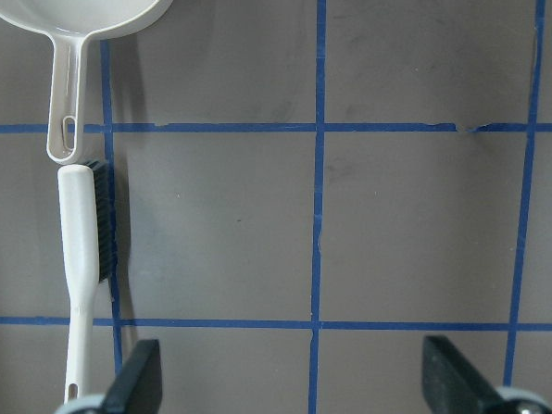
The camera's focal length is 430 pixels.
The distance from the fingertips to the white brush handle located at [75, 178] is 0.361 metres.
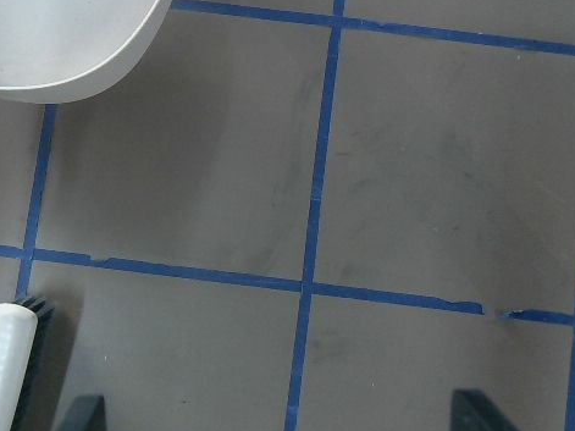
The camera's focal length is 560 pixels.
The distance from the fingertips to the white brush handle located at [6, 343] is 0.333 metres.
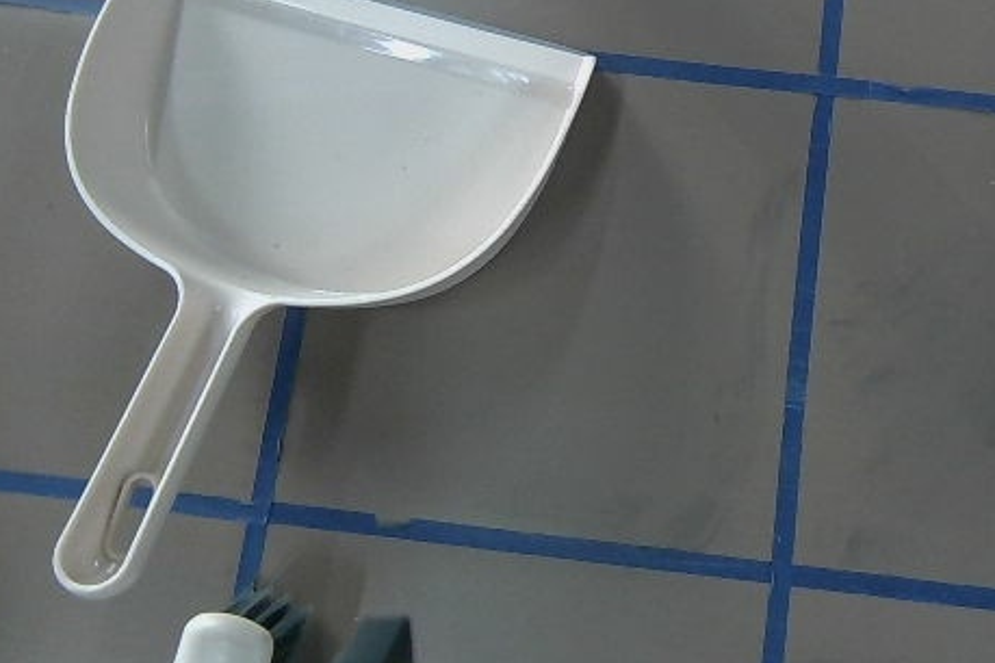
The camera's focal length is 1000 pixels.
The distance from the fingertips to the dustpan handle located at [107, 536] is 0.335 metres.
